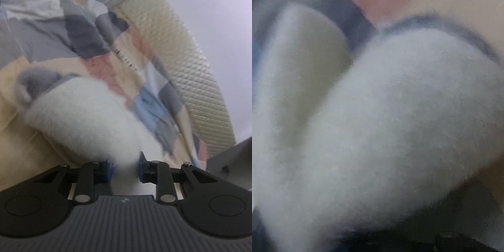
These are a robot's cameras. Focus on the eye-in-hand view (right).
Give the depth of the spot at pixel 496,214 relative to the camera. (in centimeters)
18.0 centimeters

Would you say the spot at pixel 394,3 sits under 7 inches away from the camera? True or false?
false

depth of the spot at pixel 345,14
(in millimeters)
465 millimeters

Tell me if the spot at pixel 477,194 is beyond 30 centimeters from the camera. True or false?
false

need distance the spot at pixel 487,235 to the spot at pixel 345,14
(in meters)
0.374 meters

